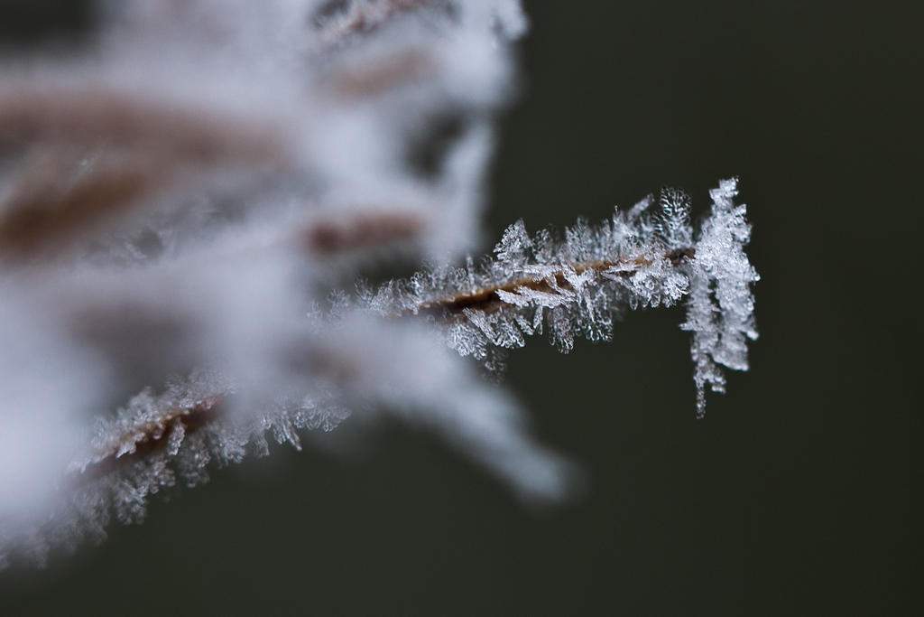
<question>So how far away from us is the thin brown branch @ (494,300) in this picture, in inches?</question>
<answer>approx. 2.1 inches</answer>
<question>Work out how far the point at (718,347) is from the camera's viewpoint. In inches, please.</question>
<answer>approx. 2.1 inches</answer>
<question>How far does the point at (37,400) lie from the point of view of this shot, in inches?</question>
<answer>approx. 2.1 inches</answer>
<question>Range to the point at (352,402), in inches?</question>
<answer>approx. 2.3 inches</answer>
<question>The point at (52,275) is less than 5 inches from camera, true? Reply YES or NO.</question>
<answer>YES</answer>
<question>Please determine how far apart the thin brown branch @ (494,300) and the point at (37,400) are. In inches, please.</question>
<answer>approx. 0.9 inches</answer>
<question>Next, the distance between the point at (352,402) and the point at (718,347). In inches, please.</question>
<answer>approx. 0.8 inches</answer>
